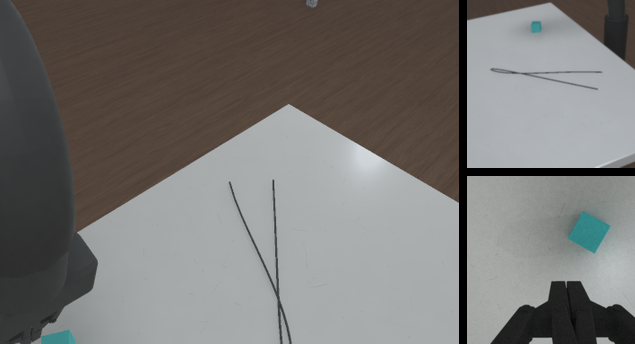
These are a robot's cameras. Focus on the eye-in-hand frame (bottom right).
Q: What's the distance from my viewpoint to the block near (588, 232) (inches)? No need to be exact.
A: approximately 9 in
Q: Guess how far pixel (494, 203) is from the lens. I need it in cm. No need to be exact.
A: approximately 26 cm
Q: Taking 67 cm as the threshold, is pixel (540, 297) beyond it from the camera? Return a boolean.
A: false
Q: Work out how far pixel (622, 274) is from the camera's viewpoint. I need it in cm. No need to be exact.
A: approximately 25 cm
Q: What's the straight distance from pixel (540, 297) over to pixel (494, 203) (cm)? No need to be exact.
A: approximately 14 cm
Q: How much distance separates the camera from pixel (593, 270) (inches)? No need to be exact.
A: approximately 10 in
